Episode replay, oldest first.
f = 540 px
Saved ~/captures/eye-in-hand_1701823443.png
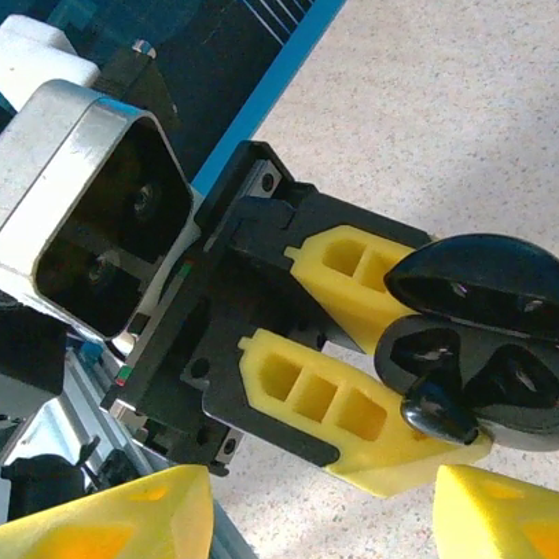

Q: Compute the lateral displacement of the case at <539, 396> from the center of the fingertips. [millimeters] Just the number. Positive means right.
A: 46
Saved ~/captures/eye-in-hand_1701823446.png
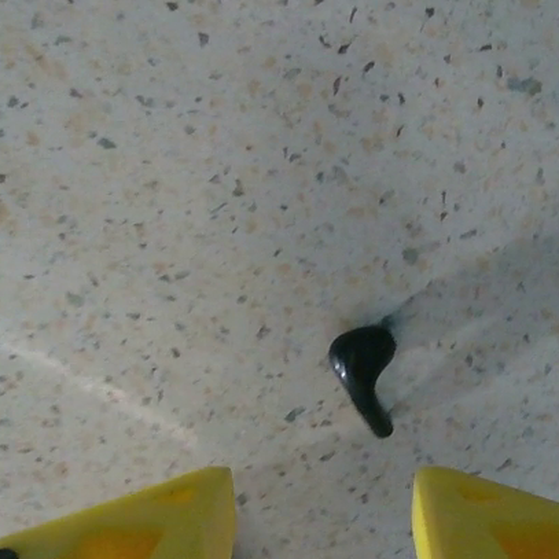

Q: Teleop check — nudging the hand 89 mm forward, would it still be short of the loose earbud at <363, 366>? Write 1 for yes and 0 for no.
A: 0
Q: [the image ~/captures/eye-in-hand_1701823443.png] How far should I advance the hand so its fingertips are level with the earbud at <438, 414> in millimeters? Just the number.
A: 23
